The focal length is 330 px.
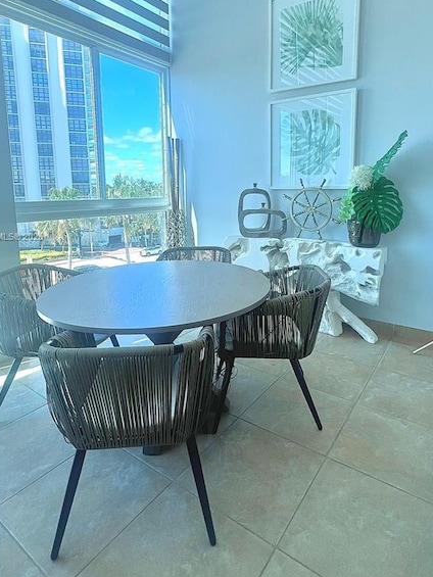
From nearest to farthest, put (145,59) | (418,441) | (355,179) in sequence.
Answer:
(418,441), (355,179), (145,59)

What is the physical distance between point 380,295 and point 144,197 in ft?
7.87

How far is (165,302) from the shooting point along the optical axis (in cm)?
134

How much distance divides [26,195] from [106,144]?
2.80ft

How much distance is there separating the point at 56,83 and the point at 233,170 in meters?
1.61

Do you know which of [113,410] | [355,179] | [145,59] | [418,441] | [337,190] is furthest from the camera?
[145,59]

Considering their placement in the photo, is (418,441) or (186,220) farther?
(186,220)

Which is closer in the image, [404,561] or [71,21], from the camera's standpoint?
[404,561]

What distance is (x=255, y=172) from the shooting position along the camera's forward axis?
2897 millimetres

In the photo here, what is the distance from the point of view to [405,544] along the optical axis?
1.19 meters

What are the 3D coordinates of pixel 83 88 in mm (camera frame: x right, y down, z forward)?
(-1135, -1731, 2673)

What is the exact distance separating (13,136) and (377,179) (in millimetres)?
2597

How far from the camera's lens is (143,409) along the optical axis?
1.08 m

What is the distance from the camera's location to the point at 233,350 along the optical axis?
1.63m

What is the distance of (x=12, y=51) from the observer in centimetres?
223

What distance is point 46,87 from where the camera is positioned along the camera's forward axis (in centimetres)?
244

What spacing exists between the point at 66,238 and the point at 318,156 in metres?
2.21

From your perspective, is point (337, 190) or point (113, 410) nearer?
point (113, 410)

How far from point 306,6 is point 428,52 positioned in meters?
1.01

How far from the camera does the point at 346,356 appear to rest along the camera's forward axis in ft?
7.63

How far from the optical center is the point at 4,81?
2.05 m

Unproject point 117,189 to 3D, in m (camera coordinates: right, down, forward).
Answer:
(-0.93, -0.98, 3.12)

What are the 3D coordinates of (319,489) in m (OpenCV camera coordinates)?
(0.40, 0.74, 1.39)
